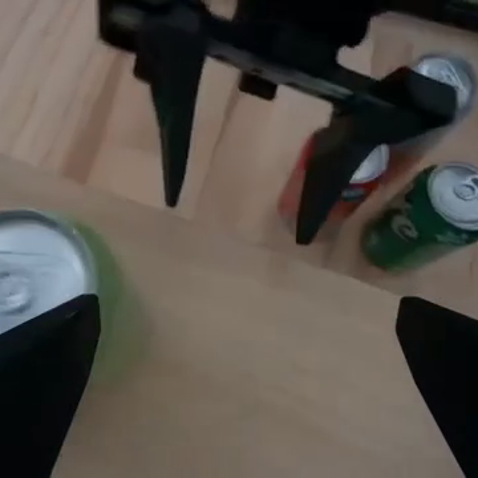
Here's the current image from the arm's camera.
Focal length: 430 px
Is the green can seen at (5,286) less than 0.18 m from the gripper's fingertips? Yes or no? Yes
